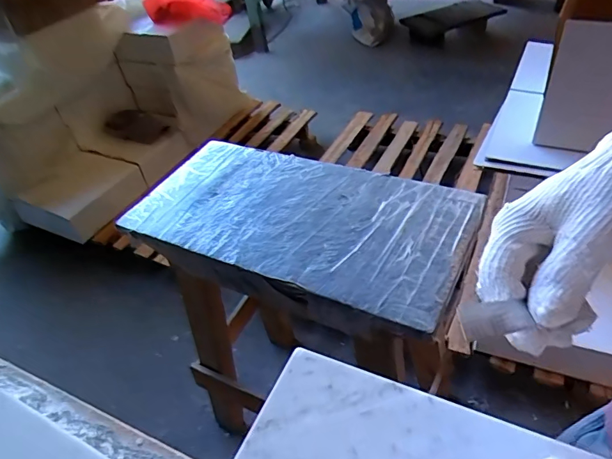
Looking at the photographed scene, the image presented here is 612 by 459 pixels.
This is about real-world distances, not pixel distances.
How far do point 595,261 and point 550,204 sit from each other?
3.9 cm

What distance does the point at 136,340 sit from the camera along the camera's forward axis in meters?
1.26

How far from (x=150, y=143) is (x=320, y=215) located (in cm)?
138.8

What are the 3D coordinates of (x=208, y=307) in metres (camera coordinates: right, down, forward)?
(-0.218, 0.173, 0.985)

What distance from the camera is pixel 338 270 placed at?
0.56 m

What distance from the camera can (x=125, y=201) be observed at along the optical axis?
5.054 ft

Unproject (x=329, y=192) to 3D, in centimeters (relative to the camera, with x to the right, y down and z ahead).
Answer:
(3.6, -5.8, 68.4)

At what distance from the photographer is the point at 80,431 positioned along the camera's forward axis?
0.28 meters

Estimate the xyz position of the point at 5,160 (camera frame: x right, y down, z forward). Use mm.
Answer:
(-1064, -244, 1568)

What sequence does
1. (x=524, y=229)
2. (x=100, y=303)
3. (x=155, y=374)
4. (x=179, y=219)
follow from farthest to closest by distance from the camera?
(x=100, y=303) → (x=155, y=374) → (x=179, y=219) → (x=524, y=229)

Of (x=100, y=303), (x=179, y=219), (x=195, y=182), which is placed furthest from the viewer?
(x=100, y=303)

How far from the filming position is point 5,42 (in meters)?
1.55

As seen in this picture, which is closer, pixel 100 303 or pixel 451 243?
pixel 451 243

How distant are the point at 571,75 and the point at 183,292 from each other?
901mm

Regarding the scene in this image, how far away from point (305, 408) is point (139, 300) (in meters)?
1.24

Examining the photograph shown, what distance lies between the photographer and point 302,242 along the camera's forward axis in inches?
24.08

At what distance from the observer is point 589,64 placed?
86.4 centimetres

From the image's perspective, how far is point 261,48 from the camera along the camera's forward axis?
273.2cm

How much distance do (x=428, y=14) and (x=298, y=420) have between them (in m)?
2.37

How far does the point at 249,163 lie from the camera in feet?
2.54

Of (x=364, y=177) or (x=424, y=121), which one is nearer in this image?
(x=364, y=177)

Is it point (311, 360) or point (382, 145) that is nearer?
point (311, 360)

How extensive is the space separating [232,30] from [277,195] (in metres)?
2.06
